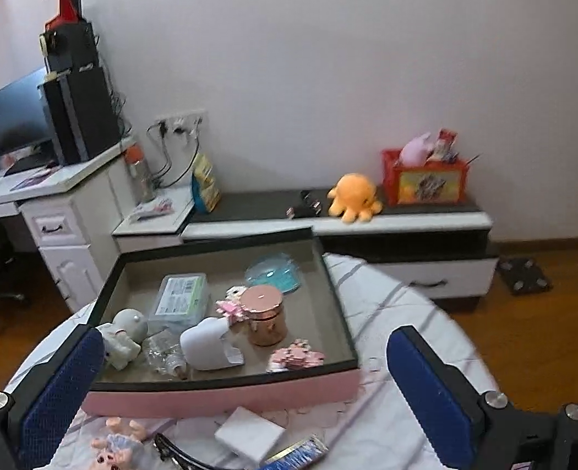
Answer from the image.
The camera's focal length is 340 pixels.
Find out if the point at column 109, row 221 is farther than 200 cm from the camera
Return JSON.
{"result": false}
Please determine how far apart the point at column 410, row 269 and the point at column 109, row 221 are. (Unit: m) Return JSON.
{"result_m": 1.187}
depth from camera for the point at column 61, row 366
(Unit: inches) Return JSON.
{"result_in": 2.9}
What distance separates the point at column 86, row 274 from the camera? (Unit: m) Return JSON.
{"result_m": 1.165}
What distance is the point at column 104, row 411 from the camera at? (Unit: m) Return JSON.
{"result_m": 0.270}
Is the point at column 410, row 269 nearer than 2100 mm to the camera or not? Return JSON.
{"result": true}
